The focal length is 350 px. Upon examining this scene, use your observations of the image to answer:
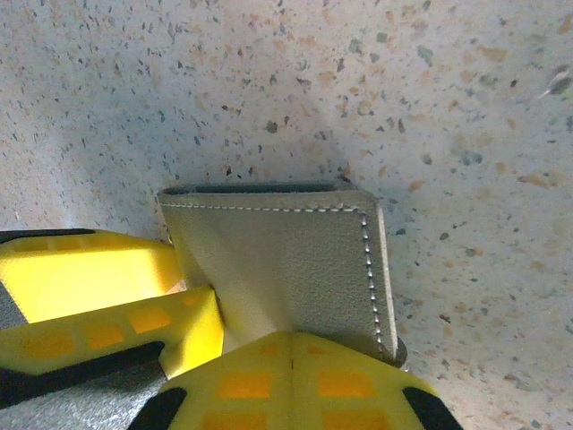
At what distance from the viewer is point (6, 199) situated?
0.238 meters

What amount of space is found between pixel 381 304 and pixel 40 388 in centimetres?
7.0

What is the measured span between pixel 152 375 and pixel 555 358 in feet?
0.298

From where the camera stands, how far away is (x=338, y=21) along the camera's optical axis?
76 mm

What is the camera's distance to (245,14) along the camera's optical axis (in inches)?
3.47

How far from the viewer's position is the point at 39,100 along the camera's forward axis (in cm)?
16.3

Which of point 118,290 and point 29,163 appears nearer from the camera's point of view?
point 118,290

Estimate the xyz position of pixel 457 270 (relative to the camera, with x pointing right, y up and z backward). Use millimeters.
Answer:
(40, -12, -82)

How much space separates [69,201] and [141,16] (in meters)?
0.117

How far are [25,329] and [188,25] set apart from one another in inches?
3.51

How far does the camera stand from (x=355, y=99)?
81 millimetres

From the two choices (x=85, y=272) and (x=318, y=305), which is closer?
(x=318, y=305)

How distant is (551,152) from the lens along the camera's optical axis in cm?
6.4

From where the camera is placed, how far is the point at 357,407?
58 millimetres

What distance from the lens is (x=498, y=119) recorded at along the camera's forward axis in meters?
0.067

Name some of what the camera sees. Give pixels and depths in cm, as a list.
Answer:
- card holder [286,251]: 8.7 cm

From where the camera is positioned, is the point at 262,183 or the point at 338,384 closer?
the point at 338,384

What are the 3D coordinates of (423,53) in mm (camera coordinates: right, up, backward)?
(27, 33, -70)
